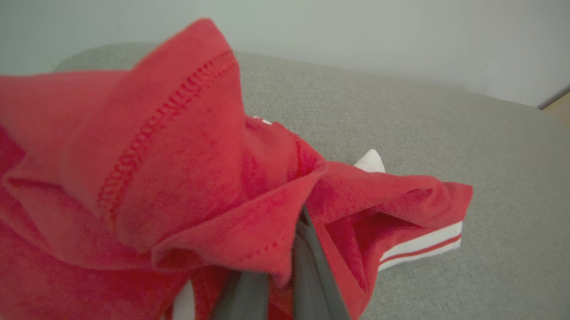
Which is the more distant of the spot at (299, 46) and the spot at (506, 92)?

the spot at (506, 92)

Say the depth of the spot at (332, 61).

about 41.2 cm

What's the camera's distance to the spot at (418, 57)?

about 42.1 cm

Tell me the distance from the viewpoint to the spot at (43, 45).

about 30.8 cm

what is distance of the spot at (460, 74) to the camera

about 45.9 cm

